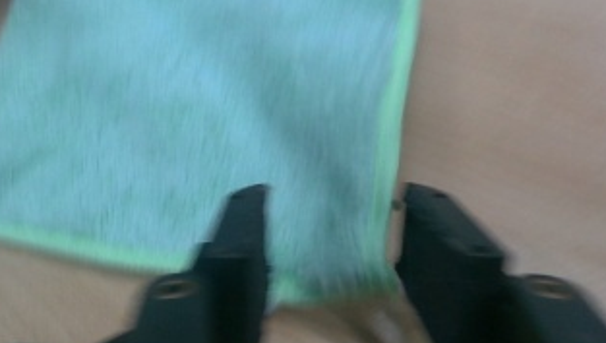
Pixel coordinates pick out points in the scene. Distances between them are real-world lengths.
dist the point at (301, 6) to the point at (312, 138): 3 inches.
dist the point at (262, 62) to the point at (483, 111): 3 inches.
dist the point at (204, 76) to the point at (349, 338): 5 inches.
